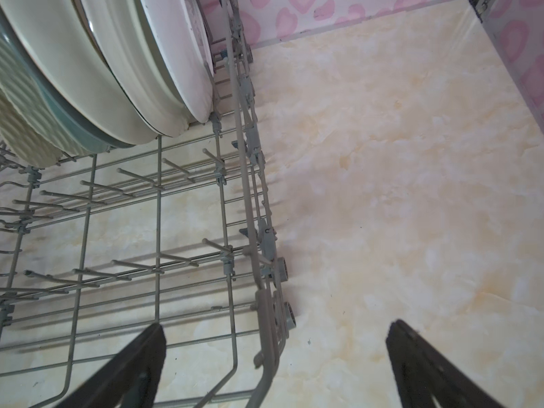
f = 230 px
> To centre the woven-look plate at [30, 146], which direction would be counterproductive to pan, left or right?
right
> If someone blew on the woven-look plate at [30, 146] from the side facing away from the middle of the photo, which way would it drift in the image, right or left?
right
